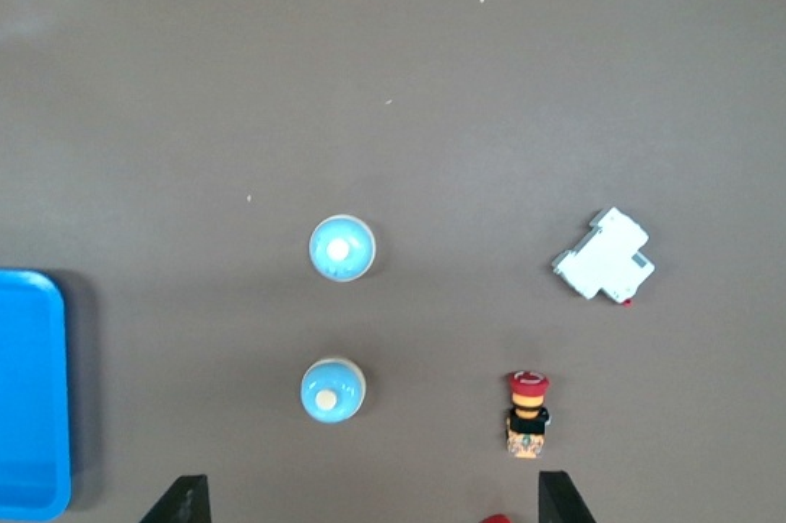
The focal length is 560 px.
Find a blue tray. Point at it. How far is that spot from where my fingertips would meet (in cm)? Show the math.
Where the fingertips would meet: at (374, 483), depth: about 16.4 cm
Blue tray: at (7, 425), depth: about 60.1 cm
Ahead = object depth - fingertip depth = 60.1 - 16.4 = 43.7 cm
Right of the fingertips: about -42.7 cm
Down from the fingertips: about 9.9 cm
Straight-line distance = sqrt(ahead^2 + right^2 + down^2) = sqrt(43.7^2 + (-42.7)^2 + 9.9^2) = 61.9 cm
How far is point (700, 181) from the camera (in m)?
0.519
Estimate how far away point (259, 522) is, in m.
0.589
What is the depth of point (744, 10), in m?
0.501
